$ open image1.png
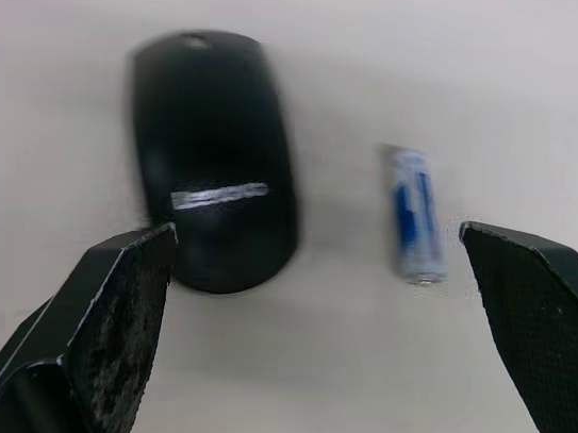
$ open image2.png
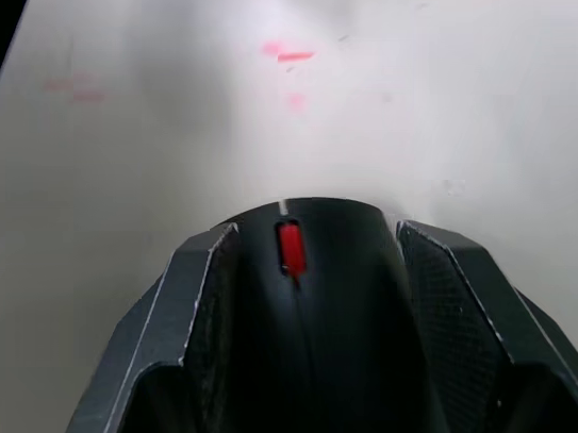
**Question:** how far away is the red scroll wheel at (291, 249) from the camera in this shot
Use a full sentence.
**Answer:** The distance between the camera and the red scroll wheel at (291, 249) comes out to 97 millimeters.

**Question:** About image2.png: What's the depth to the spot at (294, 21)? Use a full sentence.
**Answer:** The estimated depth of the spot at (294, 21) from the camera is 176 millimeters.

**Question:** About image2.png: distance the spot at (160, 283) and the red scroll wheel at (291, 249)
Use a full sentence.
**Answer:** A string stretched from the spot at (160, 283) to the red scroll wheel at (291, 249) would measure 37 millimeters.

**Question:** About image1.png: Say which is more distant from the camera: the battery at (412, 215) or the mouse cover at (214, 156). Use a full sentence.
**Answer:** In terms of distance to the camera, between the battery at (412, 215) and the mouse cover at (214, 156) the larger belongs to the battery.

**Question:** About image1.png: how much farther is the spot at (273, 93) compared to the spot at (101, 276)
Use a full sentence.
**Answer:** The depth of the spot at (273, 93) exceeds that of the spot at (101, 276) by 93 millimeters.

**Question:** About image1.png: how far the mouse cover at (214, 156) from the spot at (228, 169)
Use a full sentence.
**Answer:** Between the mouse cover at (214, 156) and the spot at (228, 169), the distance is 6 millimeters.

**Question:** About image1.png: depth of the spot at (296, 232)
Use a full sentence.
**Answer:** The z-distance from the camera to the spot at (296, 232) is 141 millimeters.

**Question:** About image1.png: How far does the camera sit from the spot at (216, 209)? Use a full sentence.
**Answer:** The estimated depth of the spot at (216, 209) from the camera is 130 millimeters.

